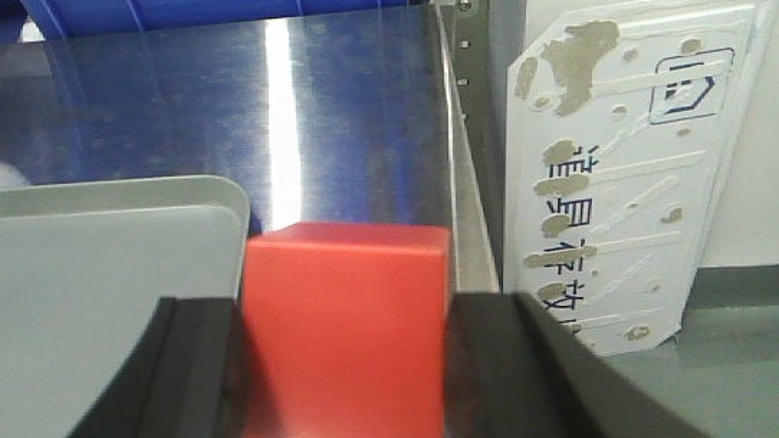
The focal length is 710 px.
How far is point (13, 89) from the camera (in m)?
0.55
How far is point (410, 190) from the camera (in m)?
0.42
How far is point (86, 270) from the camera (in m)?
0.40
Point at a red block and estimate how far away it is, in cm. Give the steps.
Position in the image: (341, 297)
Edges: (248, 336), (443, 342)
Apparent size = √((443 − 248)² + (342 − 336)²) = 195 px
Real size ≈ 3.0 cm
Distance from the camera = focal length × real size / apparent size = 710 × 3.0 / 195 = 10.9 cm
